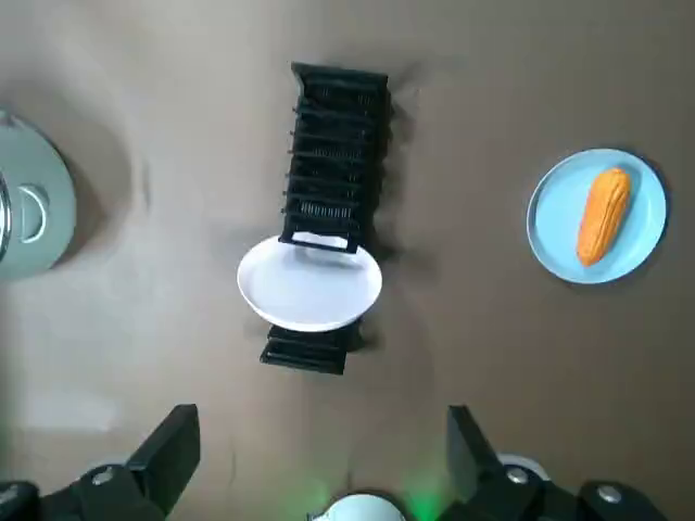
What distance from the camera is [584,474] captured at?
2.203ft

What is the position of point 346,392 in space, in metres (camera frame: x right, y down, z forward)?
(-0.003, 0.208, 0.672)

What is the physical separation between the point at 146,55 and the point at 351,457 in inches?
27.19

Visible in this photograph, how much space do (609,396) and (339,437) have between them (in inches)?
16.86

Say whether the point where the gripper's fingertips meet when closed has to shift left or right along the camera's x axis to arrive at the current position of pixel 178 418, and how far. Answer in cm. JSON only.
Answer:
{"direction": "left", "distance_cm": 4.3}

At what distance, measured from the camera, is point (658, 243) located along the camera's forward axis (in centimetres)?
59.2

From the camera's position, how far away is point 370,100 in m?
0.557

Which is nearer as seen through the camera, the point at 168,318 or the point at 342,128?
the point at 342,128

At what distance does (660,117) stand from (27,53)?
2.914 ft

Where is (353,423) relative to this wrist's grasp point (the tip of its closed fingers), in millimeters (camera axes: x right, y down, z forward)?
(16, 208, 527)

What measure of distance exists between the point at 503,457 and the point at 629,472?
0.653 ft

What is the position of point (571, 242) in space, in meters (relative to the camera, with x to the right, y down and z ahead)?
(0.318, -0.028, 0.598)

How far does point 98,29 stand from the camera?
58.9 centimetres

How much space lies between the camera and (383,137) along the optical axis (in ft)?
1.939

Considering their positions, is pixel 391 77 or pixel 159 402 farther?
pixel 159 402

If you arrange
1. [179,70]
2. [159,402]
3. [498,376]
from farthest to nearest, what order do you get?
[159,402] > [498,376] > [179,70]

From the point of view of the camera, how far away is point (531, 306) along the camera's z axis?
0.624 m

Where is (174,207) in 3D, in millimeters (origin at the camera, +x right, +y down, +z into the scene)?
(-264, -82, 633)

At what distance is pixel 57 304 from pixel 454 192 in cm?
65.2

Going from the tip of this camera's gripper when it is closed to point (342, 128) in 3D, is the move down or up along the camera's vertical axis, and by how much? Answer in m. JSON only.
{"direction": "up", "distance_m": 0.235}

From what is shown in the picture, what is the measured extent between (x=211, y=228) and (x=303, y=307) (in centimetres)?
22.3

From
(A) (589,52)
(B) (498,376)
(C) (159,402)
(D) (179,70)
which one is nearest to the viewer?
(A) (589,52)

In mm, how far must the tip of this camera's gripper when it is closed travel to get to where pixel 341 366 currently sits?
450

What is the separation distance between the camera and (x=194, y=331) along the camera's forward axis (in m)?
0.671

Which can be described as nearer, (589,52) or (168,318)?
(589,52)

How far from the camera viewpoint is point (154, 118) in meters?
0.608

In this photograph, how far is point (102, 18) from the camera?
58.6cm
